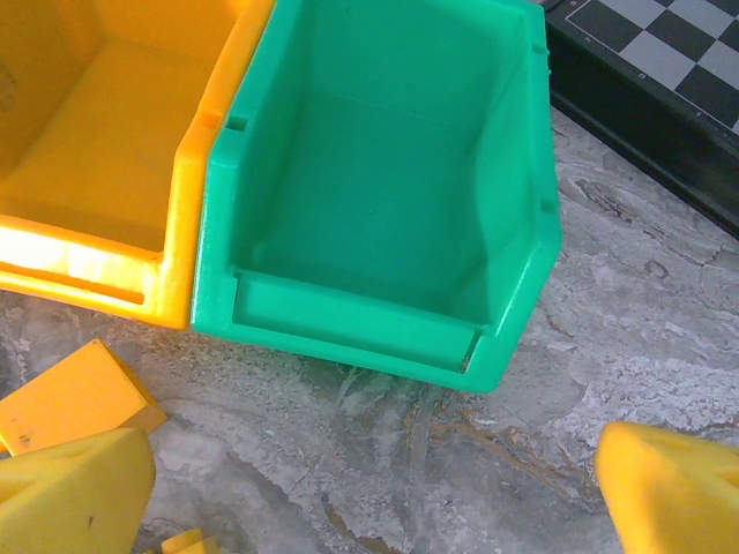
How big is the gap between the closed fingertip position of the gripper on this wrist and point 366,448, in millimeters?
102

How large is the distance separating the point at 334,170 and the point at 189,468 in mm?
159

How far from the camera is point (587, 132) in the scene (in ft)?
0.991

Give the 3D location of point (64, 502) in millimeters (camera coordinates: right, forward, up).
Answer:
(-47, 68, -34)

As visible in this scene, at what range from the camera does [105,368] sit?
156 mm

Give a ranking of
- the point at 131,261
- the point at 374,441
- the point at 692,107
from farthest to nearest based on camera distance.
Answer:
the point at 692,107, the point at 374,441, the point at 131,261

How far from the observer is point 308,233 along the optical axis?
22.5cm

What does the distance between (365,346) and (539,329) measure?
0.104m

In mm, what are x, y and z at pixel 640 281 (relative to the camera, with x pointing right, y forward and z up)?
(152, 253, -2)

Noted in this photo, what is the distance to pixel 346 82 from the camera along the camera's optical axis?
261 millimetres

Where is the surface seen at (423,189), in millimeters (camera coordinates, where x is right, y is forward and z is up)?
(29, 250, 49)

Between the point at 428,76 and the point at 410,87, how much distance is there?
0.041 feet

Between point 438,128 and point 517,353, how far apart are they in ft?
0.462

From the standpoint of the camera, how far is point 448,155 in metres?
0.264

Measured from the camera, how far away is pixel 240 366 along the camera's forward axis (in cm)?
19.5

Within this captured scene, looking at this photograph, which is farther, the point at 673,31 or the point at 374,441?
the point at 673,31

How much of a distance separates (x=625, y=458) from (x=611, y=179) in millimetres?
246

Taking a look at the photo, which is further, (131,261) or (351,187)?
(351,187)

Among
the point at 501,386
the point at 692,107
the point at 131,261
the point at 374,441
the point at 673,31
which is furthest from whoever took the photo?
the point at 673,31

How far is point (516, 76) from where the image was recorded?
20.8 centimetres

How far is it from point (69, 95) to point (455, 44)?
0.670 feet

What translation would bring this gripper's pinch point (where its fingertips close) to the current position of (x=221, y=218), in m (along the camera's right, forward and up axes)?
(-0.051, 0.056, 0.055)

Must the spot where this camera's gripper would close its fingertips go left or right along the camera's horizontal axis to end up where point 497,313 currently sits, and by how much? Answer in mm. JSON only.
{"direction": "right", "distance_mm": 46}

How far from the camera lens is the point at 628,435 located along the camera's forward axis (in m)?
0.084

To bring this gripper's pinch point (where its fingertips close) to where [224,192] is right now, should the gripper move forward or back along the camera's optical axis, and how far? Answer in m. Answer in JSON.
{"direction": "forward", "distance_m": 0.053}

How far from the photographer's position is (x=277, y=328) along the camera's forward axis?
16.8 centimetres
